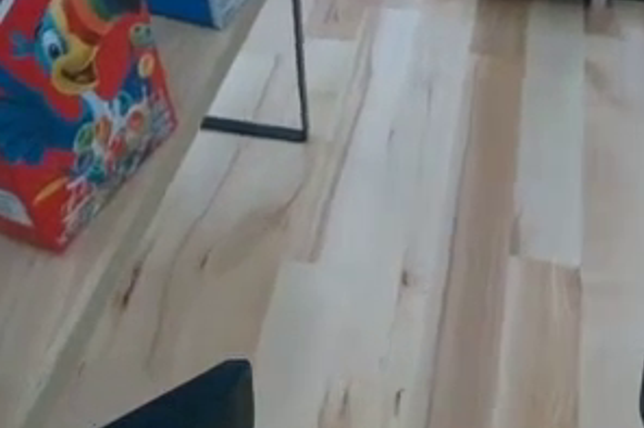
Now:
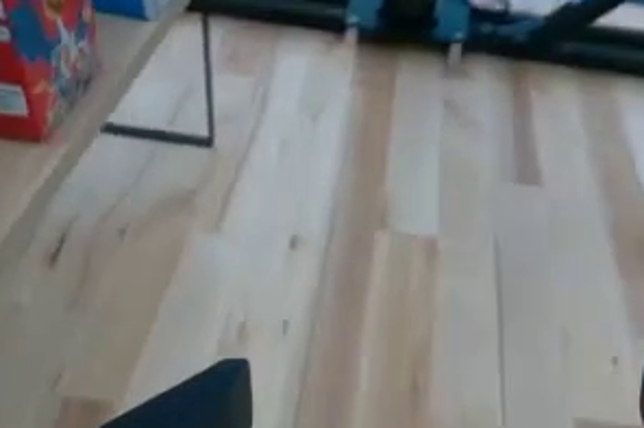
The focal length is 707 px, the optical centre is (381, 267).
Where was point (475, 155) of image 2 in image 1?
[626, 145]
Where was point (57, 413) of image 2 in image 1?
out of view
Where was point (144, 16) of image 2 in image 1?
[213, 24]
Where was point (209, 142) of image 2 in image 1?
[303, 135]
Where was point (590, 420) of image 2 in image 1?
out of view
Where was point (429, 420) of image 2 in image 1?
out of view
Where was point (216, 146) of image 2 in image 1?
[311, 140]
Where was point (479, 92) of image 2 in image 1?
[630, 51]
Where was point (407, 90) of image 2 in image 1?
[541, 52]
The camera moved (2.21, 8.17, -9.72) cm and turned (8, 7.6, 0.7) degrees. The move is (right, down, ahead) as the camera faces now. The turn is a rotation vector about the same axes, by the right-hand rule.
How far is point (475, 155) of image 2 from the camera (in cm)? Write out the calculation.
Same point in image 1: (626, 145)
Lens distortion: small
With the camera's turn undone = (626, 145) rotated by (-8, -7.6, -0.7) degrees = (521, 245)
Disparity in y = 245 - 155 = 90 px
Pixels from centre = 245 - 267 = -22 px
Depth = (focal length * move down - pixels from centre * move ahead) / disparity = (707 * 8.17 - (-22) * (-9.72)) / 90 = (5776.19 - 213.84) / 90 = 5562.35 / 90 = 61.8 cm
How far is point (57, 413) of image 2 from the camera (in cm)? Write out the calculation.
Same point in image 1: out of view, so can't triangulate
Depth by eye: about 38.9 cm
